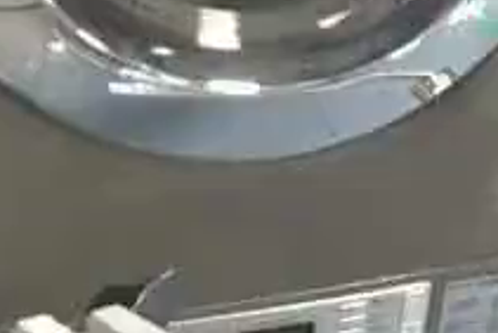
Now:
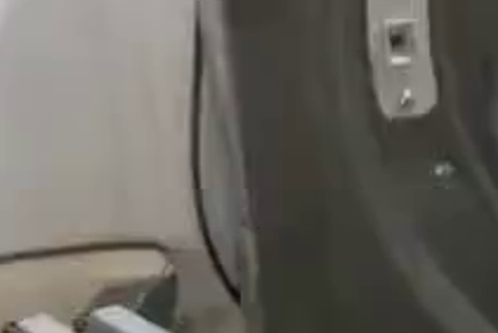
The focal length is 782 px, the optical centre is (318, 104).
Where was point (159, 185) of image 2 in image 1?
out of view
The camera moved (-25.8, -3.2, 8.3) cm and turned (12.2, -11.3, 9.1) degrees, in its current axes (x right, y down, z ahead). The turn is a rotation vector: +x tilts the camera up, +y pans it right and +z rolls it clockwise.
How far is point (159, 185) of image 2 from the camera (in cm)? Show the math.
Same point in image 1: out of view, so can't triangulate
Estimated depth ≈ 133.6 cm
